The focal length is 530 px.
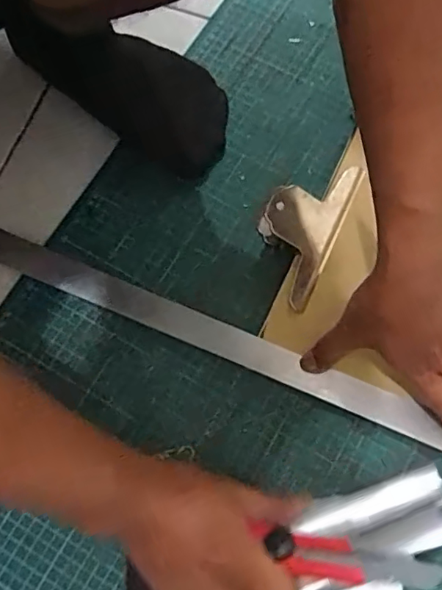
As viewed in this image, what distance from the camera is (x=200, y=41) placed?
541 mm

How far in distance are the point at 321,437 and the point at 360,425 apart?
0.03 meters

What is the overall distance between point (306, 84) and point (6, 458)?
0.42 meters

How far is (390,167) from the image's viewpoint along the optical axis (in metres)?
0.31

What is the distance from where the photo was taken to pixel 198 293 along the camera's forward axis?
0.47 meters

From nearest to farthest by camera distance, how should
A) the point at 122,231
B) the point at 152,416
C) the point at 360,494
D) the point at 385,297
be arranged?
the point at 385,297 < the point at 360,494 < the point at 152,416 < the point at 122,231

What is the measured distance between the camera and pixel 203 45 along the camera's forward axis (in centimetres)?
54.0

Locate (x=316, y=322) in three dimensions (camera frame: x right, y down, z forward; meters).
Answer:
(0.081, 0.023, 0.446)

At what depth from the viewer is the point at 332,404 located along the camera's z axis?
1.400 feet

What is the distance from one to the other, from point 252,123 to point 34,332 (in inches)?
10.75

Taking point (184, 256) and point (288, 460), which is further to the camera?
point (184, 256)

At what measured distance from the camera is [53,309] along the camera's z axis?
1.574 feet

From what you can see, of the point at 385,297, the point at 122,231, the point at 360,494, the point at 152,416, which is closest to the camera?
the point at 385,297

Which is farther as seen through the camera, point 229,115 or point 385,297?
point 229,115

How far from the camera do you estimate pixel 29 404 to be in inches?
12.10

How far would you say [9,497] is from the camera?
294 mm

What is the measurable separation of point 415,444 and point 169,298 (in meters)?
0.24

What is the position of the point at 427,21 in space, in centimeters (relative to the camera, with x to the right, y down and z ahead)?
(11.3, -15.0, 28.0)

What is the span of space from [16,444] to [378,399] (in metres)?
0.27

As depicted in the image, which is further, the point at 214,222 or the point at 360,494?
the point at 214,222

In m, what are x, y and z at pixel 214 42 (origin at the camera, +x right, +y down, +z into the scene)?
(-0.006, -0.254, 0.540)

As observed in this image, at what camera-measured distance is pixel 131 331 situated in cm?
46.4

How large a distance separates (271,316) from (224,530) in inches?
6.83
